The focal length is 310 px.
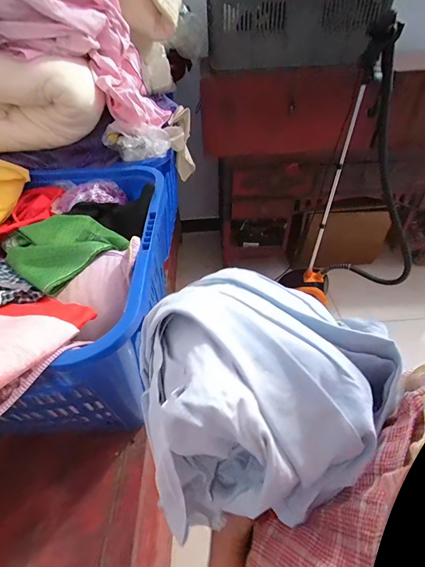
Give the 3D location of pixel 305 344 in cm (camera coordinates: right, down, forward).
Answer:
(8.6, 5.7, 28.4)

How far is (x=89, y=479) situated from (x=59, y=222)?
1.849 ft

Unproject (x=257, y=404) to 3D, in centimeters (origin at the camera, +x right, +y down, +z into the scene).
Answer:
(3.5, 9.3, 23.3)

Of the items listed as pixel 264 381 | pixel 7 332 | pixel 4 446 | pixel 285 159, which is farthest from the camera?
pixel 285 159

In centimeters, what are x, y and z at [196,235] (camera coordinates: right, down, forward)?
(-11.7, -35.6, 228.8)

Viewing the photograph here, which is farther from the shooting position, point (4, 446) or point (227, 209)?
point (227, 209)

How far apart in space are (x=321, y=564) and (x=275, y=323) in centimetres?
19.8

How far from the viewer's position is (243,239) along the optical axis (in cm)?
180.6

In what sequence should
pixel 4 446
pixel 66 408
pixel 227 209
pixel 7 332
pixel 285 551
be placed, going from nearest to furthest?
1. pixel 285 551
2. pixel 7 332
3. pixel 66 408
4. pixel 4 446
5. pixel 227 209

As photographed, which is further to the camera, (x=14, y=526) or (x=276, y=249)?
(x=276, y=249)

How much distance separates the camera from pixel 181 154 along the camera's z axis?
3.699 feet

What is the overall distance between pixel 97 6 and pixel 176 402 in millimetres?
923

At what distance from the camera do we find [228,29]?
1.202m

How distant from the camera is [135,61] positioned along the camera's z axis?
0.874 meters

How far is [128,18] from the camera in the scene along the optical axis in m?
1.000

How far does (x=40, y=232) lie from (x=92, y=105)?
13.60 inches

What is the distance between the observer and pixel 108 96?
0.768 meters

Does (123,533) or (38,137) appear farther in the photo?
(38,137)

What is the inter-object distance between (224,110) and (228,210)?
0.485 m

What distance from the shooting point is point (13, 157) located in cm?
79.4

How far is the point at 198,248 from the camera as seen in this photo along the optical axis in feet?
7.783

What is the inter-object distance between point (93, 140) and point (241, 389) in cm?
78.4

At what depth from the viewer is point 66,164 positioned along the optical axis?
2.612ft
